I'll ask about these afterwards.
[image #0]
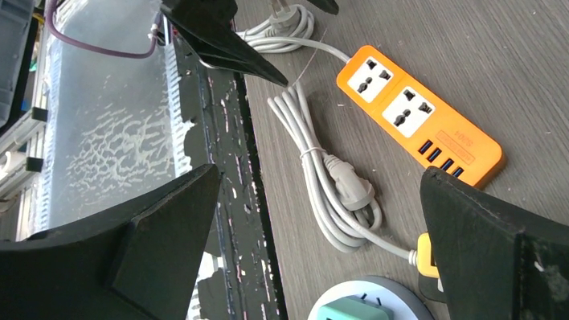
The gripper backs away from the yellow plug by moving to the left.
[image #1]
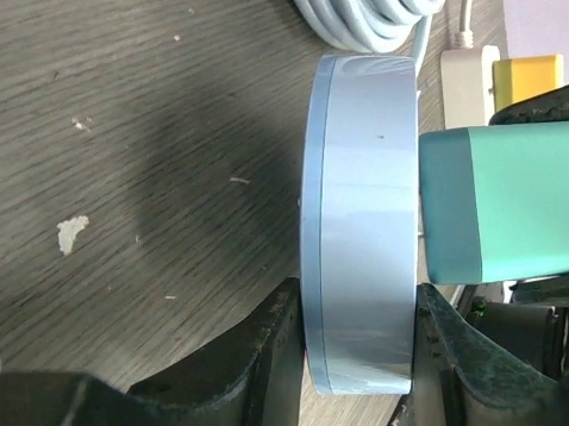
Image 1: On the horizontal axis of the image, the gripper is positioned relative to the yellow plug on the left.
